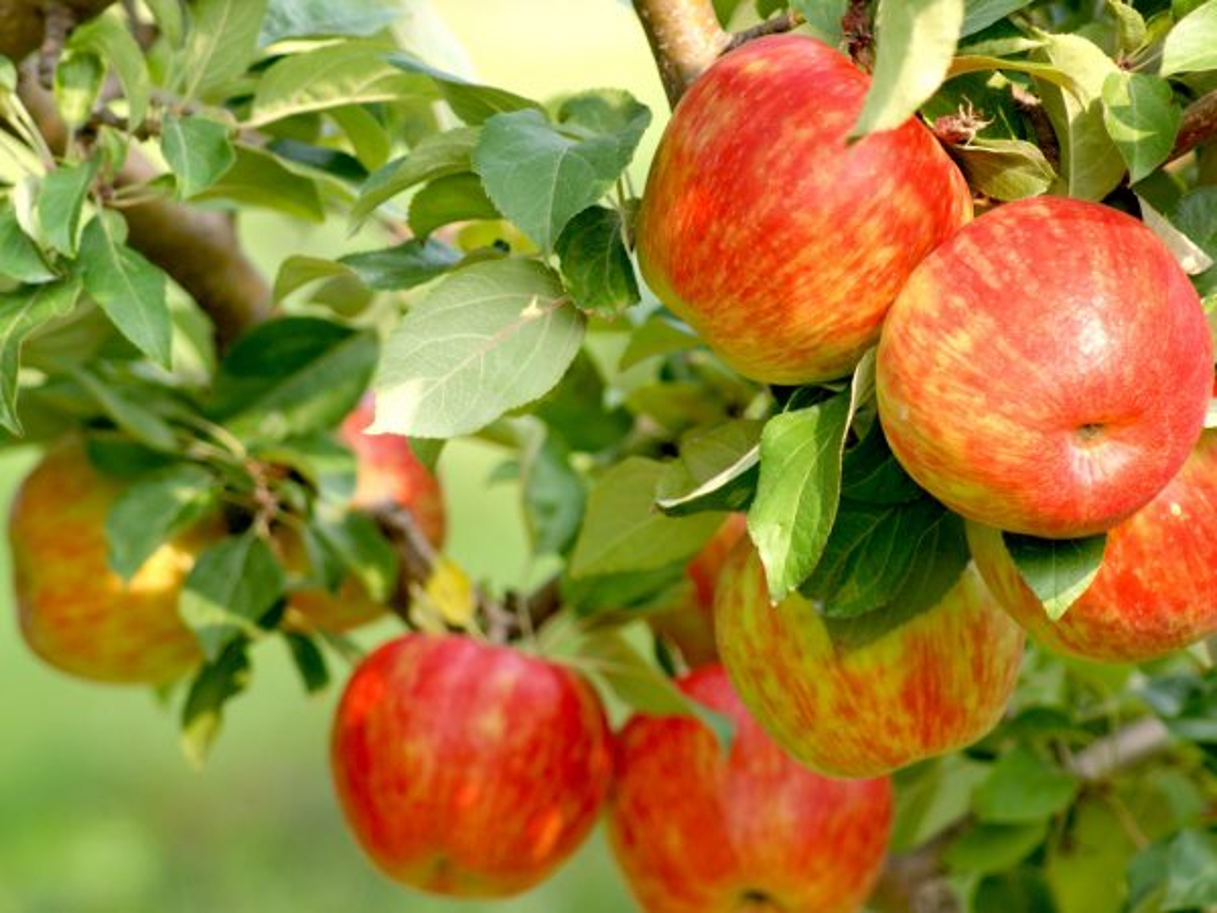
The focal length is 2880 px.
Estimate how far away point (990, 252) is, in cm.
62.8
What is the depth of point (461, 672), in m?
0.92
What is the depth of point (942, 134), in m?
0.66
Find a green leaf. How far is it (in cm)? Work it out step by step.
Location: (475, 349)
Opposite edges: (374, 427), (560, 291)
Span in pixels = √((560 - 374)² + (427 - 291)²) = 230 px
Real span ≈ 5.5 cm
Depth = focal length · real span / span in pixels = 2880 · 5.5 / 230 = 68.9 cm
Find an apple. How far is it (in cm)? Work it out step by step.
Location: (792, 209)
Opposite edges: (779, 380), (800, 35)
Span in pixels = √((800 - 779)² + (380 - 35)²) = 346 px
Real span ≈ 7.8 cm
Depth = focal length · real span / span in pixels = 2880 · 7.8 / 346 = 64.9 cm
